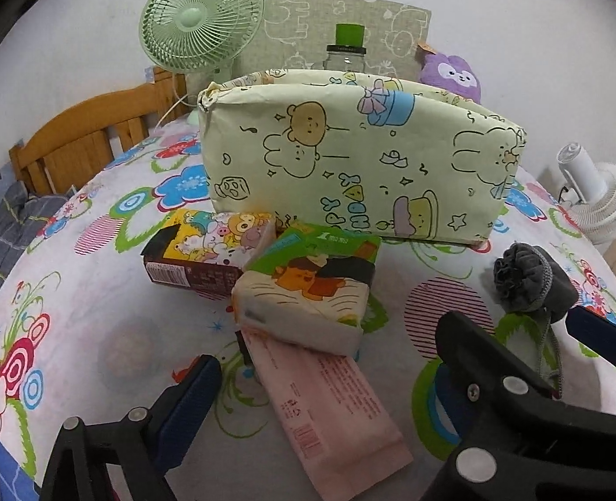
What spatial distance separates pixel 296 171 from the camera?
0.148 meters

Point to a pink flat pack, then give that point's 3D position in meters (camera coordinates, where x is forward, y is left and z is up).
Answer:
(329,415), at (0.088, -0.007, -0.061)

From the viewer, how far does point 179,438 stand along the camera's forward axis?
0.065 meters

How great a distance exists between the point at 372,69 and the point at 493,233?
50.8 centimetres

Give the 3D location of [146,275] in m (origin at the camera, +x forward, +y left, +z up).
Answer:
(0.158, 0.109, -0.014)

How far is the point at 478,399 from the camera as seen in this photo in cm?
5.5

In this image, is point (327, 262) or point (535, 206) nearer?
point (327, 262)

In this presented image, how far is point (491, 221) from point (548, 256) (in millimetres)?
51

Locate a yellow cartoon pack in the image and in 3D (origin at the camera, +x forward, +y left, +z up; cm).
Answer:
(210, 247), at (14.3, 5.4, 0.2)

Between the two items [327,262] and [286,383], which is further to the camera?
[327,262]

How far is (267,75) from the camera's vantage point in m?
0.230

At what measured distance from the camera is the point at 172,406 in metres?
0.069

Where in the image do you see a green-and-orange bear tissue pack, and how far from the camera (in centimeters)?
[307,291], 10.7 centimeters

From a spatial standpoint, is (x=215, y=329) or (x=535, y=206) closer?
(x=215, y=329)

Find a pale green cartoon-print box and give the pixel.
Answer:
(360, 159)

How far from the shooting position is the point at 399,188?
0.150 metres

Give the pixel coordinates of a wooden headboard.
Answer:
(86,141)

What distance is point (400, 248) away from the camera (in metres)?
0.177

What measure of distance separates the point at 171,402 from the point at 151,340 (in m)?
0.065

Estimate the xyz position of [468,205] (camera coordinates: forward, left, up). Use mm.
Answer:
(151, -102, 32)

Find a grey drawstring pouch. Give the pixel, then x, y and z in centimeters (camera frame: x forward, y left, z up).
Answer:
(523,283), at (11.7, -12.0, -1.5)

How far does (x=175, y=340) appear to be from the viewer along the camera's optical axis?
123 millimetres

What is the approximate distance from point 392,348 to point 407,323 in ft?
0.058
